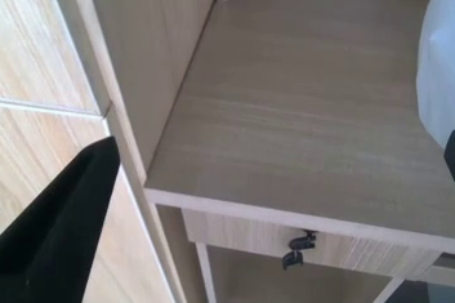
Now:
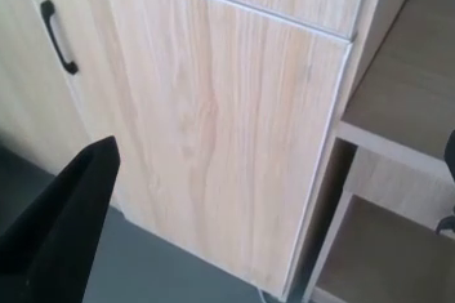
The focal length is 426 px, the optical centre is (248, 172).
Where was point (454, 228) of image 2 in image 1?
[299, 261]
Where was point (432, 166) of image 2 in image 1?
[253, 213]
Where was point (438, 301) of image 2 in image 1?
[341, 294]
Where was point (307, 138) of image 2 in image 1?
[121, 209]
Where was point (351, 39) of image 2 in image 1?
[102, 113]
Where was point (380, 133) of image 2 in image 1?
[189, 190]
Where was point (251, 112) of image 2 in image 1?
hidden
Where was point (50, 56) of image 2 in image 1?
out of view
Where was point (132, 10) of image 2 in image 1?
out of view
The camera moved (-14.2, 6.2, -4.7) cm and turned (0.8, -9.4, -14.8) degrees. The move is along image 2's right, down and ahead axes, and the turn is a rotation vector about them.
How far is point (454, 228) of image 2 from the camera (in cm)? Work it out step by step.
Match in image 1: (299, 261)
Lens distortion: small
With the camera's turn undone = (299, 261) rotated by (-0.8, 9.4, 14.8) degrees = (345, 289)
Shift in x = 345 - 454 = -109 px
Pixels from centre = 345 - 248 = 97 px
Depth = (focal length · move right - pixels from centre · move ahead) / shift = (426 · (-14.2) - 97 · (-4.7)) / (-109) = (-6049.2 - (-455.9)) / (-109) = -5593.3 / (-109) = 51.3 cm
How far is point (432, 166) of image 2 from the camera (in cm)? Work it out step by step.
Match in image 1: (253, 213)
Lens distortion: small
With the camera's turn undone = (253, 213) rotated by (-0.8, 9.4, 14.8) degrees = (311, 229)
Shift in x = 311 - 432 = -121 px
Pixels from centre = 311 - 248 = 63 px
Depth = (focal length · move right - pixels from centre · move ahead) / shift = (426 · (-14.2) - 63 · (-4.7)) / (-121) = (-6049.2 - (-296.1)) / (-121) = -5753.1 / (-121) = 47.5 cm
